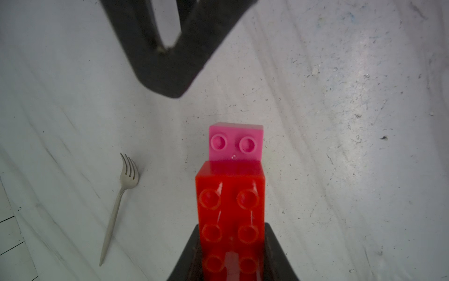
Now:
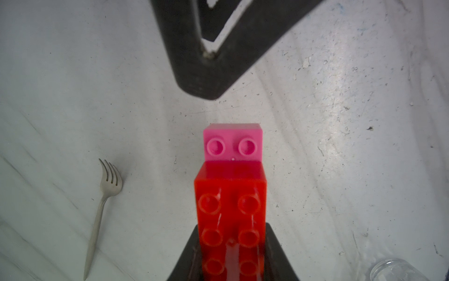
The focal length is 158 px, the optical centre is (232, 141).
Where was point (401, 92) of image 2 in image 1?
[419, 101]
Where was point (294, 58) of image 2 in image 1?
[303, 65]
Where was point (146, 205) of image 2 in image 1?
[158, 199]
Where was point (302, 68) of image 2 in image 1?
[311, 75]
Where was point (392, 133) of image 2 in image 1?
[410, 144]
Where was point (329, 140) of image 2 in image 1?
[339, 148]
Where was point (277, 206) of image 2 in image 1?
[283, 212]
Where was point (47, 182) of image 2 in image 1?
[77, 171]
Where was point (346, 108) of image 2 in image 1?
[358, 116]
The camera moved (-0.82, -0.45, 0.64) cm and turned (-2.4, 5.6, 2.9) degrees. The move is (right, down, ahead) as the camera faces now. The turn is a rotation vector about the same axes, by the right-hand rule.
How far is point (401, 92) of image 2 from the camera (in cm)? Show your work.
Same point in image 1: (419, 101)
Lens distortion: small
Without the rotation = (419, 101) rotated by (2.4, -5.6, -2.9) degrees = (385, 90)
Shift in x = 385 - 401 = -16 px
Pixels from centre = 385 - 232 = 153 px
Depth = (focal length · move right - pixels from centre · move ahead) / shift = (158 · (-0.82) - 153 · 0.64) / (-16) = (-129.56 - 97.92) / (-16) = -227.48 / (-16) = 14.2 cm
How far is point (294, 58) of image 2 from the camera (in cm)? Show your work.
Same point in image 1: (303, 65)
Lens distortion: small, but non-square pixels can throw off triangulation
Depth ≈ 14.4 cm
